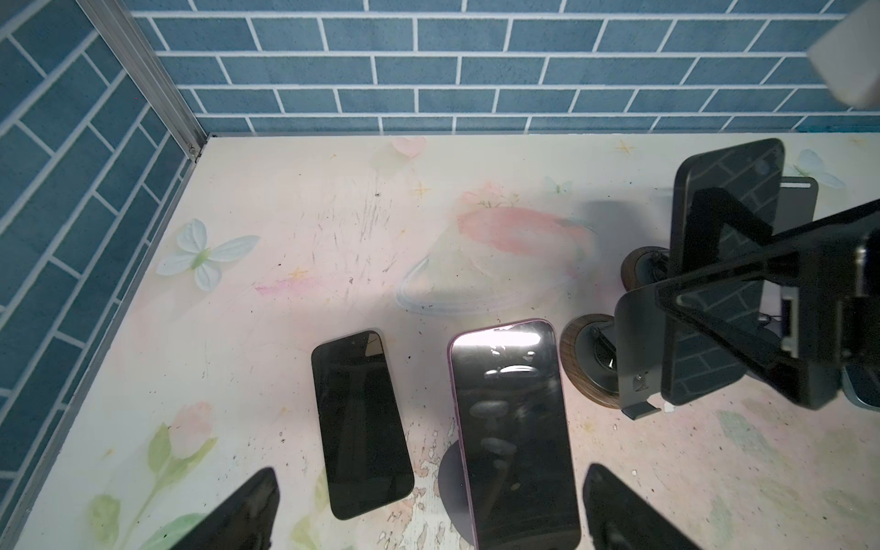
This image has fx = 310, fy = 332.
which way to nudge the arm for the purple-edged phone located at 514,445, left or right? Right
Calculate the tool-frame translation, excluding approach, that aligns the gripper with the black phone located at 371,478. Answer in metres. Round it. 0.05 metres to the left, then 0.16 metres down
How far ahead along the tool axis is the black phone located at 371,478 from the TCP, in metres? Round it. 0.11 metres
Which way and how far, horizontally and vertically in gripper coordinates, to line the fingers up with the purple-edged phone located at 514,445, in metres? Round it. 0.06 metres to the right, then 0.08 metres down
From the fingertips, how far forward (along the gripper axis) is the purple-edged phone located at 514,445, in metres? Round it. 0.07 metres
